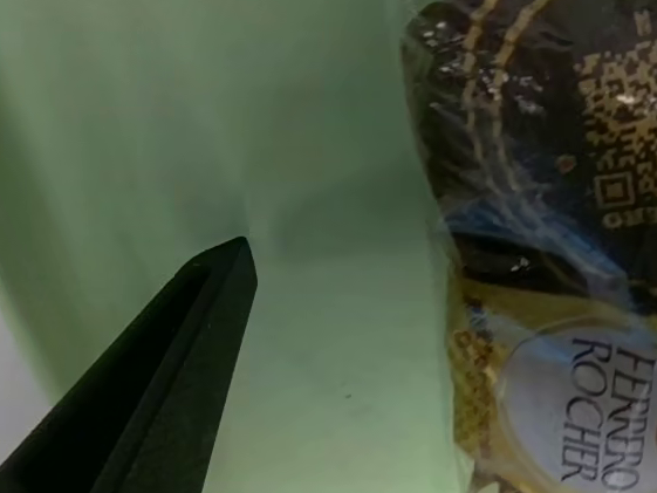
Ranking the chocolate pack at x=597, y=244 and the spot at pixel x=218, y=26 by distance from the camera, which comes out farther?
the spot at pixel x=218, y=26

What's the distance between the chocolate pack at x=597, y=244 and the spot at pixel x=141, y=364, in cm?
5.7 cm

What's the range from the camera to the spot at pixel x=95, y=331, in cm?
14.3 cm

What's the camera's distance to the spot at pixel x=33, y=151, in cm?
12.4 cm

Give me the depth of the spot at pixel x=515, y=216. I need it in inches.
3.5 in

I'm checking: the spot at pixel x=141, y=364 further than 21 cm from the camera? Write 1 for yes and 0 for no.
0

